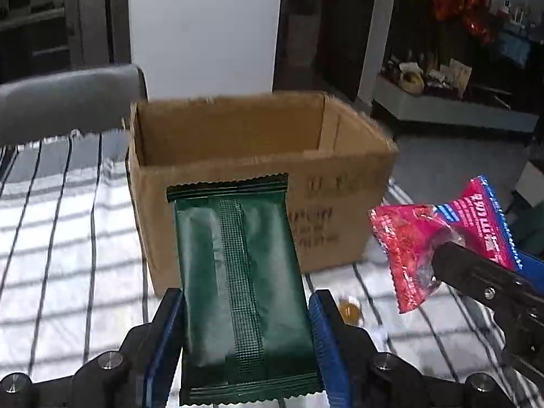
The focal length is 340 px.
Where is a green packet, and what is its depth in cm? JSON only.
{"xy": [249, 336], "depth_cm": 10.7}
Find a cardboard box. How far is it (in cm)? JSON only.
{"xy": [335, 157], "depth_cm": 27.0}
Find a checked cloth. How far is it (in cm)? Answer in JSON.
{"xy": [42, 284], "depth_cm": 33.1}
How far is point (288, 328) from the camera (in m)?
0.11
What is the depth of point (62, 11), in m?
2.36
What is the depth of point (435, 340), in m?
0.30
